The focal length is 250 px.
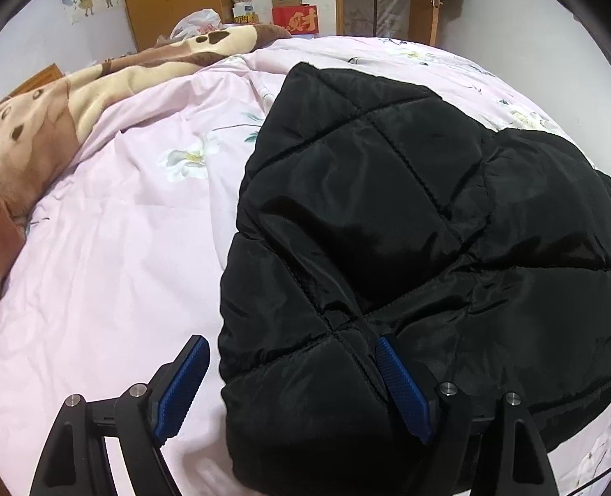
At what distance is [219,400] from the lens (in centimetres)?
13.4

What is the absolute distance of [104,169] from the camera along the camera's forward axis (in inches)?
11.69

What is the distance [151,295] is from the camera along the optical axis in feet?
0.60

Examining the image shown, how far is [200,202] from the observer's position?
234mm

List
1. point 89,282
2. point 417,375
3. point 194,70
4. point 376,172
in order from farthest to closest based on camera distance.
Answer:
point 194,70, point 89,282, point 376,172, point 417,375

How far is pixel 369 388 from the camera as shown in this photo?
0.297ft

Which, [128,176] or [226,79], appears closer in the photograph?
[128,176]

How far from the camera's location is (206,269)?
0.637 ft

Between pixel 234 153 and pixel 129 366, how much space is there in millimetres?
233

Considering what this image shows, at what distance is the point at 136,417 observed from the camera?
1.84 inches

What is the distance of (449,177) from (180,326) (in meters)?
0.21

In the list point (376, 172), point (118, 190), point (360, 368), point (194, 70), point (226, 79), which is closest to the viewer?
point (360, 368)

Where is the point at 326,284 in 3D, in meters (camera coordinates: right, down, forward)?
(0.010, 0.018, 0.123)

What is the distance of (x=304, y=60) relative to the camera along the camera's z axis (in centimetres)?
44.2

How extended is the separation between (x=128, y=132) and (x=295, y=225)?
44.7 centimetres

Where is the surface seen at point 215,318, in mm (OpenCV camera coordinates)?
(-65, 50, 170)

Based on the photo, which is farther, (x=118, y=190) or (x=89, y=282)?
(x=118, y=190)

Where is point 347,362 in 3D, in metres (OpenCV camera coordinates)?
(0.018, 0.049, 0.100)

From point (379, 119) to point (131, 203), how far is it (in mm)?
272

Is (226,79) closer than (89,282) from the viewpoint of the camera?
No

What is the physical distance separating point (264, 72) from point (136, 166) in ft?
1.03

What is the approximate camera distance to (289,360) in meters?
0.11

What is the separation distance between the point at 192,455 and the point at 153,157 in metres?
0.34
